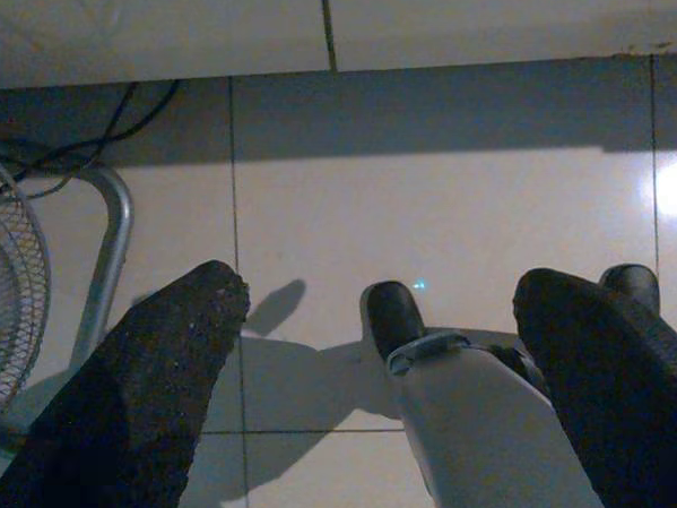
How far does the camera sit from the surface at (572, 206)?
0.611m or so.
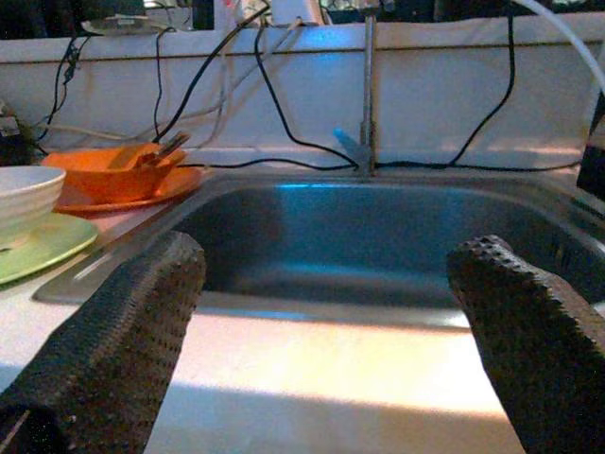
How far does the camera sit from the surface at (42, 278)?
0.336m or so.
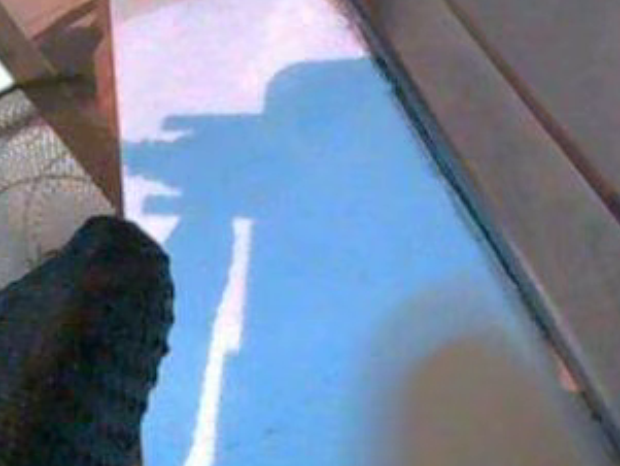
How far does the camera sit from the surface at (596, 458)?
0.108m or so.
